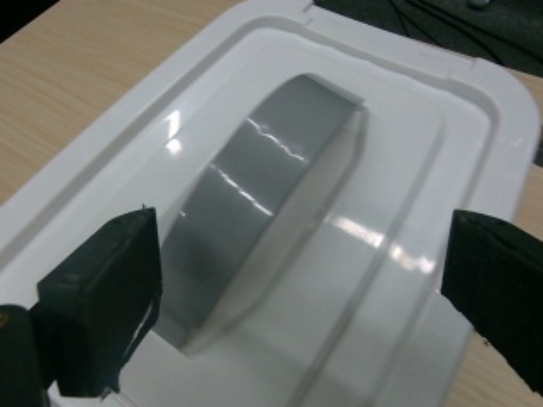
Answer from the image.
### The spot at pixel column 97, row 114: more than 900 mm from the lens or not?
No.

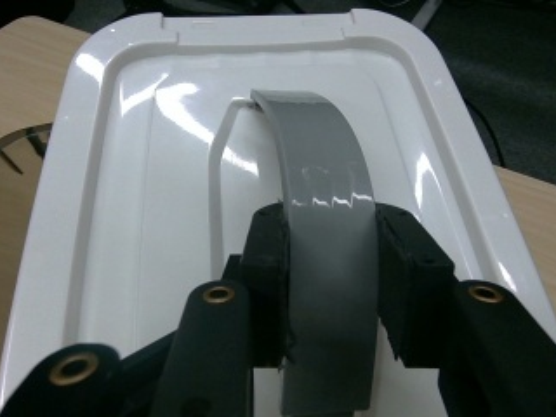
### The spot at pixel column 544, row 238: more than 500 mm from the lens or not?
No.

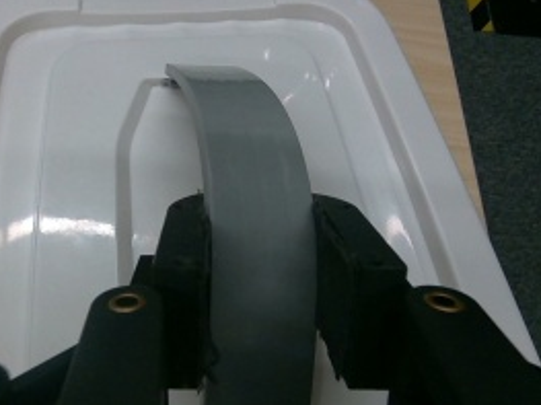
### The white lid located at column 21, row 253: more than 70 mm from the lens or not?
Yes.

